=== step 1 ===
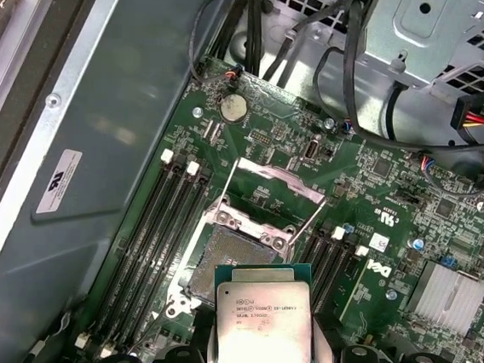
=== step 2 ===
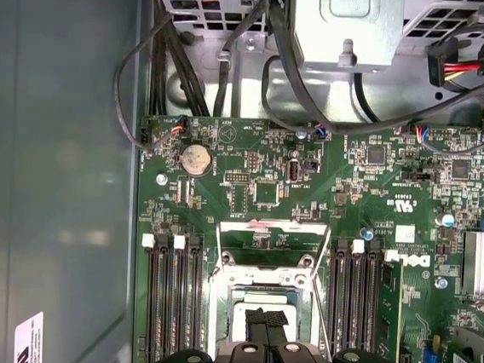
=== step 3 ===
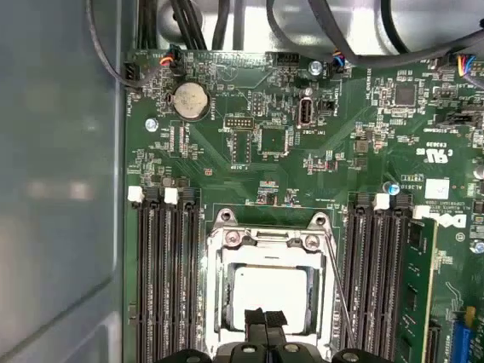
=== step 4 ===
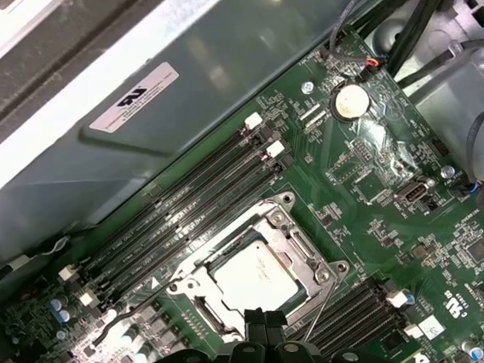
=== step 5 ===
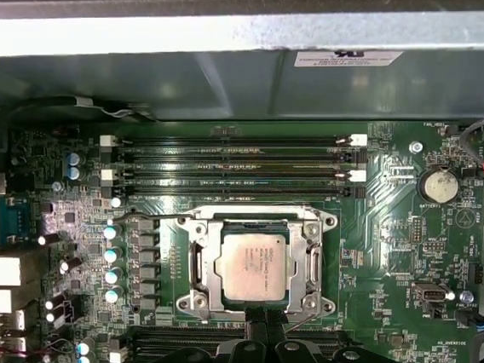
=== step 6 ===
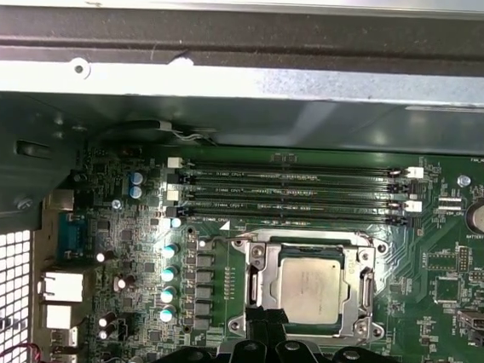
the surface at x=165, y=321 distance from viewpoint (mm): 222
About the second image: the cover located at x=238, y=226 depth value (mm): 231
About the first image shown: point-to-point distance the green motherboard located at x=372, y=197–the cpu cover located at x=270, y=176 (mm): 81
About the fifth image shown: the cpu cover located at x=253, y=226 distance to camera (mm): 211
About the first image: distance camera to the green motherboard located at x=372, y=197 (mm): 258
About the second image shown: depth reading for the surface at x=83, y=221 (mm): 166
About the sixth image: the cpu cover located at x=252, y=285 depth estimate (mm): 217
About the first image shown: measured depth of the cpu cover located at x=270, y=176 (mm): 258
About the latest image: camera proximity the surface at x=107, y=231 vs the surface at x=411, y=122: surface at x=411, y=122
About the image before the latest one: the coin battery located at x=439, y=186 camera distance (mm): 202
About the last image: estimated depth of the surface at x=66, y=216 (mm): 220
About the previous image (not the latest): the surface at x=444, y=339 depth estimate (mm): 211
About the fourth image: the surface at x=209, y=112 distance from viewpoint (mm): 183
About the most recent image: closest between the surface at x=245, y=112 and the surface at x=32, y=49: surface at x=32, y=49
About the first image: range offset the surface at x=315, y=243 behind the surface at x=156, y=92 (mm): 43
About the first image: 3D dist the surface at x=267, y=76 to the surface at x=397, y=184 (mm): 133
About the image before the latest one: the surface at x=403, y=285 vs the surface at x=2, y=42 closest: surface at x=2, y=42
